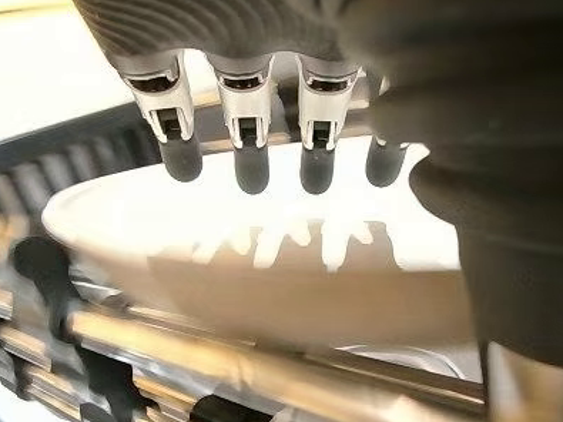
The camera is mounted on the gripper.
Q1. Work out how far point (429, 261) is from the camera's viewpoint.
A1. 11.2 centimeters.

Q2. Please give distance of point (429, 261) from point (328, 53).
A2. 5.5 centimeters.

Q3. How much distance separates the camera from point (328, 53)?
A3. 9.1 centimeters.

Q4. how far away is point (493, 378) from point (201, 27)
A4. 7.7 centimeters.

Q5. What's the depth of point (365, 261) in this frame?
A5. 12.0 centimeters.

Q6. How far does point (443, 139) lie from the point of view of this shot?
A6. 6.0 centimeters.

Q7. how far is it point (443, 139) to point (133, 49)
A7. 6.4 centimeters.

